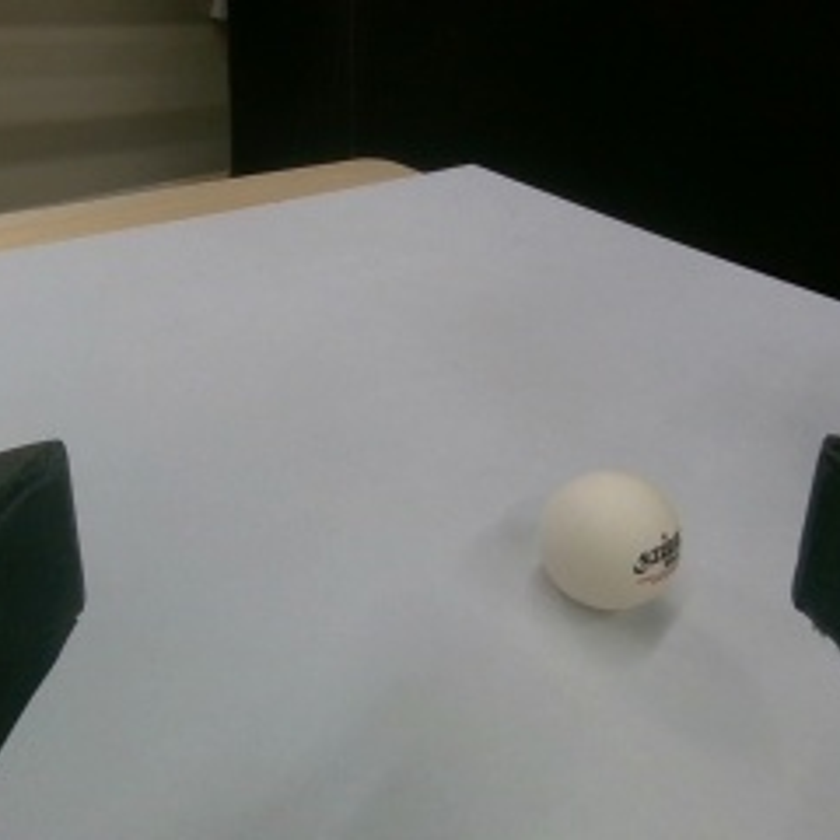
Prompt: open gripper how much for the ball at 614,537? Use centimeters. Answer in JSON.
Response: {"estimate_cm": 3.7}

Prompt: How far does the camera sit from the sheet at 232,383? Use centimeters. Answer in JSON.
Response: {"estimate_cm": 30.3}

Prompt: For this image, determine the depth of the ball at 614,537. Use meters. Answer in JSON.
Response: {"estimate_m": 0.204}

